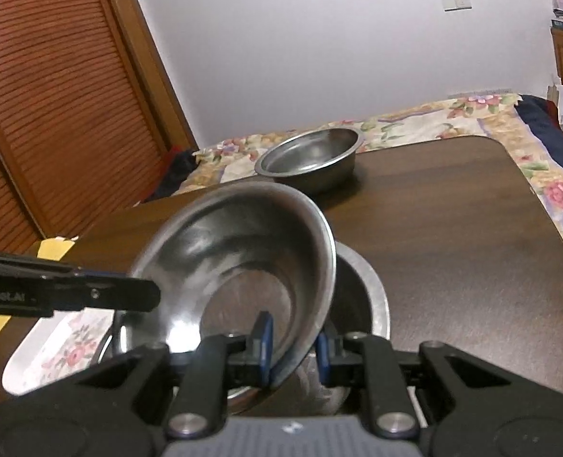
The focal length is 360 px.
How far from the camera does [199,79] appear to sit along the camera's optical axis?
229.2cm

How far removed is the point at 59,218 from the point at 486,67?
2.27 meters

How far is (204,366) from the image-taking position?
0.09 m

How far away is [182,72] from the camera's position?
7.520ft

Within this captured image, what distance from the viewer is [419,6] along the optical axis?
1.64m

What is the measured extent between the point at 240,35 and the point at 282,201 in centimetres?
225.5

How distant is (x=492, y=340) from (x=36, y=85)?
1.33 metres

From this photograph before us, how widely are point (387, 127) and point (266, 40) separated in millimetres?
1180

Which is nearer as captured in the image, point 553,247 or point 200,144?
point 553,247

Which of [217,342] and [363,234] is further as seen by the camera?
[363,234]

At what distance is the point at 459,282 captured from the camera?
21.6cm

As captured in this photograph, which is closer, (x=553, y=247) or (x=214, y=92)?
(x=553, y=247)

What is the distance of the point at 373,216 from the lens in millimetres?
317

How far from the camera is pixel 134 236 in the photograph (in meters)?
0.48

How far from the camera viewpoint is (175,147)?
152.3 centimetres

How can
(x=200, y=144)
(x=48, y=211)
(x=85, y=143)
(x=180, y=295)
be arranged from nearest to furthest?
(x=180, y=295) < (x=48, y=211) < (x=85, y=143) < (x=200, y=144)

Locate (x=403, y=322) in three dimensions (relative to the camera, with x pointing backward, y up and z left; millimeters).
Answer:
(-208, -59, -76)

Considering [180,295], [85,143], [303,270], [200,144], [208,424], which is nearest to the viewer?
[208,424]

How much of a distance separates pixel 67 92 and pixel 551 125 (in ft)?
5.57

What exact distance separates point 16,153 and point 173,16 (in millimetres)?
1713

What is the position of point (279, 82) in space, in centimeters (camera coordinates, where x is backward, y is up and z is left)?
(-215.6, 94.2, 2.0)

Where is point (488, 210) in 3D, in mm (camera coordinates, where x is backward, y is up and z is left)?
(-265, 17, -176)

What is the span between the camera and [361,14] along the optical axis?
1.77 metres
